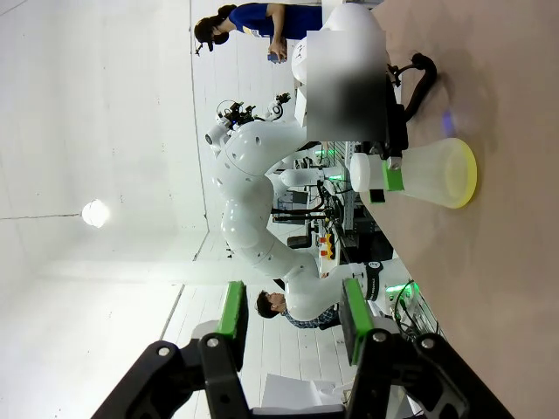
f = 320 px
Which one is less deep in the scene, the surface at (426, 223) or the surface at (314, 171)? the surface at (426, 223)
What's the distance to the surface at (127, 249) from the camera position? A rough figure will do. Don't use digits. four hundred two centimetres
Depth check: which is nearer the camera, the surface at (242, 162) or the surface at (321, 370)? the surface at (242, 162)
